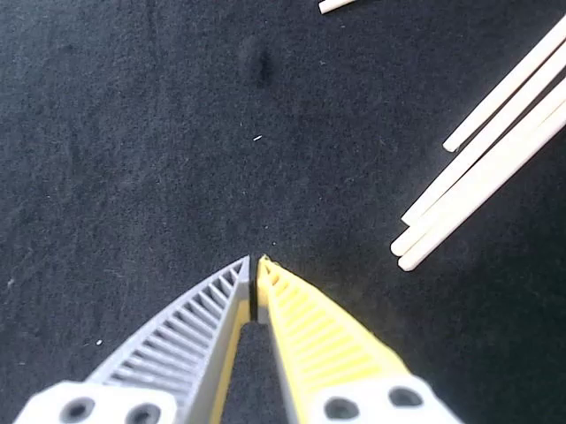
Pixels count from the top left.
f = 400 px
Where along the depth axis is the point at <59, 199>, counting from the camera in cm?
20.2 cm, roughly.
The point at <143, 15> — depth in cm?
Looks like 21.8 cm.
Under 25 cm from the camera, the point at <559, 79>? True or false?
True.
Based on this photo, what's the distance between the point at <143, 15> and the point at <292, 136> in cm?
That's roughly 11.7 cm.
Compute the norm of the vector from the point at <117, 181> to the point at <387, 191>. In cm, please.
~12.5 cm
